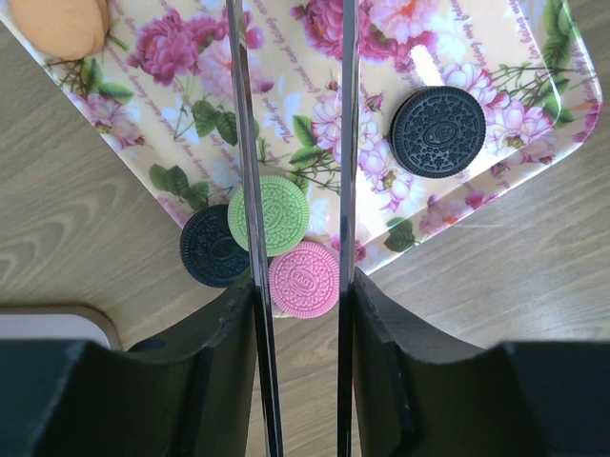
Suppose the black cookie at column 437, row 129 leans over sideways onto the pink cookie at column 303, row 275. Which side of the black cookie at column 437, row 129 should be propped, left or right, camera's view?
left
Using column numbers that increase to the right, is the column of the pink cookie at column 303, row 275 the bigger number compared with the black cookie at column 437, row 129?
no
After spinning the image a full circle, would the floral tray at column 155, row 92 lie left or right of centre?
left
